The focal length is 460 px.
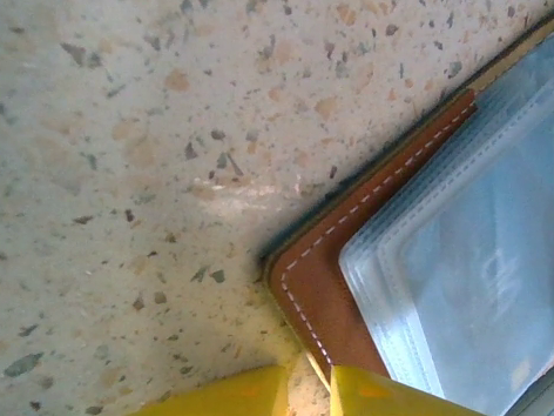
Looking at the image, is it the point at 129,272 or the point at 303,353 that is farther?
the point at 303,353

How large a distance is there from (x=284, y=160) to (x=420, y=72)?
34 millimetres

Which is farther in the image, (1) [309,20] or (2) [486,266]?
(2) [486,266]

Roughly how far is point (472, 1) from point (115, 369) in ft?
0.304

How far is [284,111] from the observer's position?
0.237 ft

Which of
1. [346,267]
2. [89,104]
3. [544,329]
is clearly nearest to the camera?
[89,104]

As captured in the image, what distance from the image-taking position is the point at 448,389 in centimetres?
10.6

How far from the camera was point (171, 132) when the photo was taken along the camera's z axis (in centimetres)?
6.3

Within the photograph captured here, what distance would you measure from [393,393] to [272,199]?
38 millimetres

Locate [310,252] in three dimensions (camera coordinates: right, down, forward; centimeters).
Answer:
(0.6, 0.8, 7.8)

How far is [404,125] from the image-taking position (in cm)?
8.8

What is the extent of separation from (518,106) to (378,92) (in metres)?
0.030

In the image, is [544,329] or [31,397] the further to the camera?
[544,329]

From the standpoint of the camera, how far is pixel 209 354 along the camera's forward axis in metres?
0.079

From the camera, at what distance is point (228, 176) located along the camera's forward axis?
7.0cm

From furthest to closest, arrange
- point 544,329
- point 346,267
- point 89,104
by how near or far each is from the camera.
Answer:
1. point 544,329
2. point 346,267
3. point 89,104

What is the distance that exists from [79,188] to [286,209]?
0.110 feet

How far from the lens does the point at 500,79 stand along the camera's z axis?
9.5cm

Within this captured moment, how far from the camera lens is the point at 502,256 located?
98 millimetres

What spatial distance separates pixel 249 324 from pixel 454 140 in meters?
0.053

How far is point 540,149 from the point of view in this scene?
9.4cm

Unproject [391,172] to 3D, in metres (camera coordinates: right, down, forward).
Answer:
(0.021, -0.007, 0.084)

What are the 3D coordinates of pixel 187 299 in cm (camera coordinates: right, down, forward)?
(-1.4, 1.4, 7.3)
